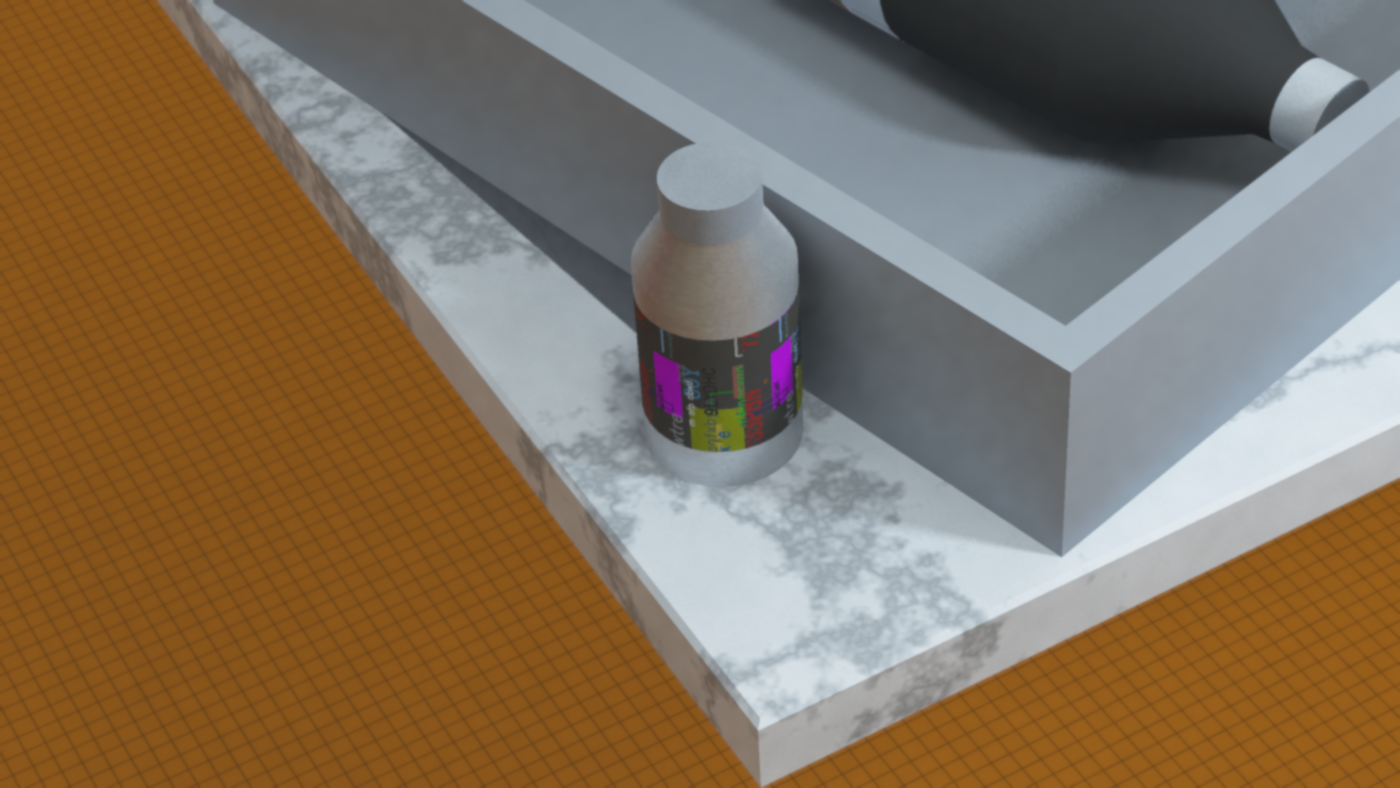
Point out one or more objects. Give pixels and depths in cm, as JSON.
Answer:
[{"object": "bottle", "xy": [717, 322], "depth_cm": 90.6}]

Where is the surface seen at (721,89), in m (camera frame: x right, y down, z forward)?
(0.007, -0.105, 1.085)

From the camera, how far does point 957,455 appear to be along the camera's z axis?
3.076ft

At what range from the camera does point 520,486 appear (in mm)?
2118

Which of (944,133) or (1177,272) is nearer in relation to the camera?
(1177,272)

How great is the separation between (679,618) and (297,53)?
0.988 feet

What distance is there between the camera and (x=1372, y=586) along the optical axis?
2.019m

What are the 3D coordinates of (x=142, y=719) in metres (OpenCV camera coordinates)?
(-0.350, 0.205, 1.987)

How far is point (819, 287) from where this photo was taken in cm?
94.4

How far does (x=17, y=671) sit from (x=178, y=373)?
0.281 m

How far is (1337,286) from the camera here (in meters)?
0.973

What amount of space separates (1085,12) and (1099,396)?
0.520 feet

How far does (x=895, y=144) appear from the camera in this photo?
3.477 ft

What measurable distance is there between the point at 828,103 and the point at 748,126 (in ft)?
0.097

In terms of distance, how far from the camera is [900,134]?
3.489ft

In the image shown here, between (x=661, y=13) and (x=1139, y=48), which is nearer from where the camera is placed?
(x=1139, y=48)

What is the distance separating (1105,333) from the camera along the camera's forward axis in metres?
0.884

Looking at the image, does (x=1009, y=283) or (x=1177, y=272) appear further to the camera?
(x=1009, y=283)
